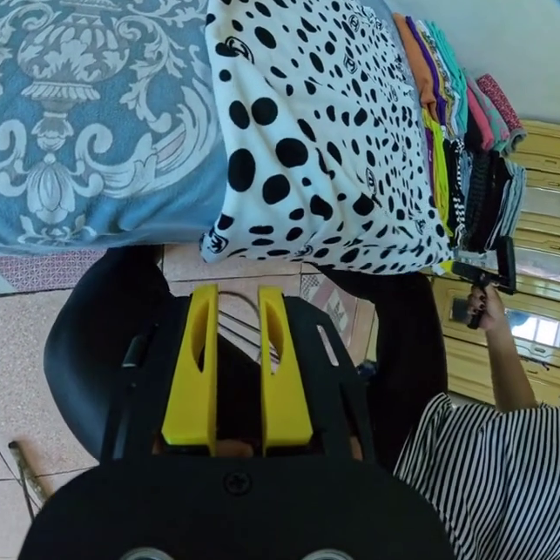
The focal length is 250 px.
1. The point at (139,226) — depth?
It's about 8.6 inches away.
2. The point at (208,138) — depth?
It's about 7.7 inches away.
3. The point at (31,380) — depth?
It's about 20.9 inches away.
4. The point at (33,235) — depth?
It's about 5.4 inches away.
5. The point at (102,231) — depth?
It's about 7.5 inches away.
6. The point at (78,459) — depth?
It's about 25.7 inches away.
